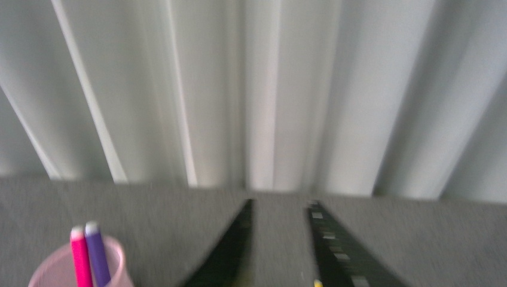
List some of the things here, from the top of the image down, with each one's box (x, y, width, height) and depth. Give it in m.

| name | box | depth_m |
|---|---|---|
| white curtain | [0, 0, 507, 202] | 0.417 |
| purple marker | [85, 221, 26, 66] | 0.303 |
| pink marker | [70, 225, 23, 62] | 0.295 |
| pink cup | [29, 236, 104, 51] | 0.295 |

